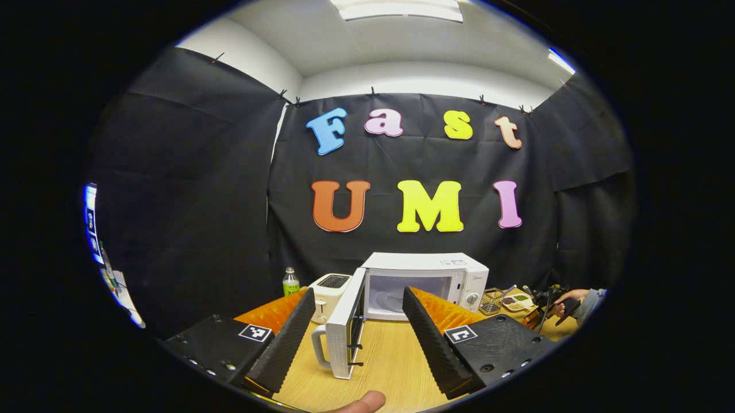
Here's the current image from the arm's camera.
**Is the green bottle at pixel (290, 282) nearer the camera than the spot at (518, 210), or is it the reverse?**
That's the green bottle at pixel (290, 282).

**Find out if the toaster at pixel (328, 292) is farther than 300 mm from the camera
True or false?**
True.

**Estimate the distance between the camera and the spot at (238, 232).**
The camera is 739 mm from the spot at (238, 232).

**is the camera less than 400 mm away from the spot at (312, 108)
True or false?**
False.

**Is the gap between the camera and the spot at (464, 128) smaller than 370 mm? True or false?**
False.

**Tell me how far into the scene the spot at (249, 215) sits, measured from the camera.**
It's about 804 mm away.

**The spot at (326, 142): less than 700 mm from camera? True or false?**
False.

**What's the range from the camera to the spot at (343, 137)?**
It's 970 mm away.

